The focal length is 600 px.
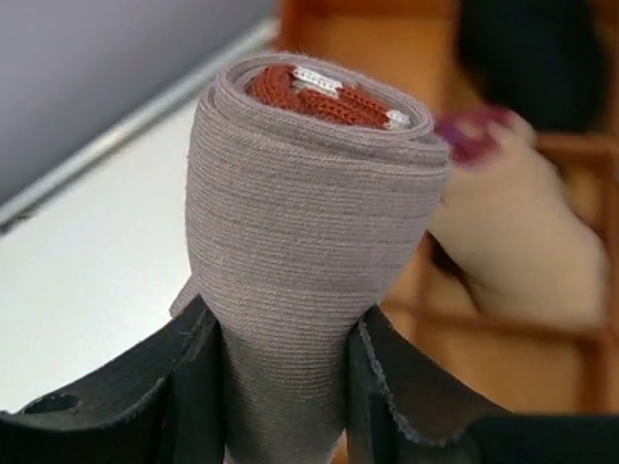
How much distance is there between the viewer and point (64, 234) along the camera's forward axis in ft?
1.211

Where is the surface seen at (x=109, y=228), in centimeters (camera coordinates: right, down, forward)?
(-12.1, -0.2, 36.4)

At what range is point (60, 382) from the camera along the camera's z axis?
354 mm

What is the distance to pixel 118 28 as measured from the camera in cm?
33.7

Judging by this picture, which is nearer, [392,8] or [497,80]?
[497,80]

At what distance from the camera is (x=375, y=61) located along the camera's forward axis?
0.341 metres

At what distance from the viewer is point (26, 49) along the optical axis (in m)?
0.316

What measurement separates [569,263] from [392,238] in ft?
0.520

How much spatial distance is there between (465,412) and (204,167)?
2.31 inches

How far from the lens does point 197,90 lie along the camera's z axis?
387mm

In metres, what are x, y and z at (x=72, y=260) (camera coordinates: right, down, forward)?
(-0.144, 0.017, 0.365)

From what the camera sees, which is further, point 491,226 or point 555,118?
point 555,118

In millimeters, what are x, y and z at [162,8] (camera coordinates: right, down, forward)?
(-84, -129, 342)

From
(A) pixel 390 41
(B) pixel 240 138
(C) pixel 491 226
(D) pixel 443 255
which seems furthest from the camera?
(A) pixel 390 41

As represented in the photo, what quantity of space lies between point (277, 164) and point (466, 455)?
0.229ft

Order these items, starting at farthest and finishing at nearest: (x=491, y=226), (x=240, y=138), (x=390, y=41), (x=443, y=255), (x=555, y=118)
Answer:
(x=390, y=41)
(x=443, y=255)
(x=555, y=118)
(x=491, y=226)
(x=240, y=138)

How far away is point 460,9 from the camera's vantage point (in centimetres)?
29.2

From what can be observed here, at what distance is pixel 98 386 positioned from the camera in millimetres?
81

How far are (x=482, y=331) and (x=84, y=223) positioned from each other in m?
0.241

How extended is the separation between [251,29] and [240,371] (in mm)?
338

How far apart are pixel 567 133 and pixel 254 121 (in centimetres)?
22.2

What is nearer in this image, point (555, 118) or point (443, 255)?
point (555, 118)

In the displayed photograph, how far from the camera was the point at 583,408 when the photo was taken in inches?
11.36
